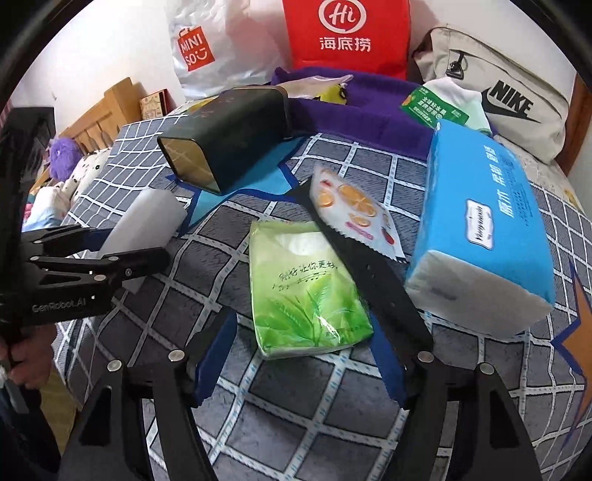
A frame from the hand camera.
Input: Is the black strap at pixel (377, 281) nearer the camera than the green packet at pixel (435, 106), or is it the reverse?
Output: black strap
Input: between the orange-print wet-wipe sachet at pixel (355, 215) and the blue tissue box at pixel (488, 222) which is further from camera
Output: orange-print wet-wipe sachet
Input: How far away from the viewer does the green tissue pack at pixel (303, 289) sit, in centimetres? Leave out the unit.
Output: 11.2
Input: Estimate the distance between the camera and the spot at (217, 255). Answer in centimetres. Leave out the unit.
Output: 15.2
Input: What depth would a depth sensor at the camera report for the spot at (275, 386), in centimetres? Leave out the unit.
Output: 10.6
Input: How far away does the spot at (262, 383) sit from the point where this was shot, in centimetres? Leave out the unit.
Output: 10.7
